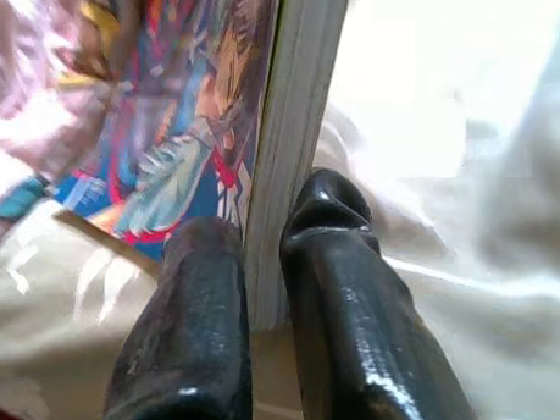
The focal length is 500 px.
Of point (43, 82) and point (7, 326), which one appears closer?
point (7, 326)

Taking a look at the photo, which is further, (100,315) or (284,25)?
(100,315)

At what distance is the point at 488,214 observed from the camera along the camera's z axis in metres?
0.114

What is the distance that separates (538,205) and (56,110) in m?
0.258

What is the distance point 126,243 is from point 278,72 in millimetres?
133

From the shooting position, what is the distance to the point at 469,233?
11.4 centimetres

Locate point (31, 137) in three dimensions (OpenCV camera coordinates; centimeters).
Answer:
(-14.3, -4.2, 27.4)

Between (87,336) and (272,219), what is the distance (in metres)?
0.125

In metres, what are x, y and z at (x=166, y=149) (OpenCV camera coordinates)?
(-0.051, -0.027, 0.217)

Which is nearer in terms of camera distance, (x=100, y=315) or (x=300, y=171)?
(x=300, y=171)

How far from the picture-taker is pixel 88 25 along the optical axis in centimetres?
27.8

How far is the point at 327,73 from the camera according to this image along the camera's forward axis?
90 mm

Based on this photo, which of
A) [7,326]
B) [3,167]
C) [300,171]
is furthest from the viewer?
[3,167]

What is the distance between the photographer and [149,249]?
7.40 inches

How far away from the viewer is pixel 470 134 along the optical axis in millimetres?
127

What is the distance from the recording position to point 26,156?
27.1 centimetres

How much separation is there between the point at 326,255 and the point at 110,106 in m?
0.232

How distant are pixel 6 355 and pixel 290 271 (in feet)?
0.639

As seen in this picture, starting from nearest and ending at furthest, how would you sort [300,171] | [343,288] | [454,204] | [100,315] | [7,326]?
[343,288] < [300,171] < [454,204] < [100,315] < [7,326]

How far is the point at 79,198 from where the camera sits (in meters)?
0.249

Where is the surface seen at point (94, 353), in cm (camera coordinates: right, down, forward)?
(-7.2, 5.5, 18.1)

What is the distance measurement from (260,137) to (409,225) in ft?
0.146

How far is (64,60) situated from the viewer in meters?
0.286
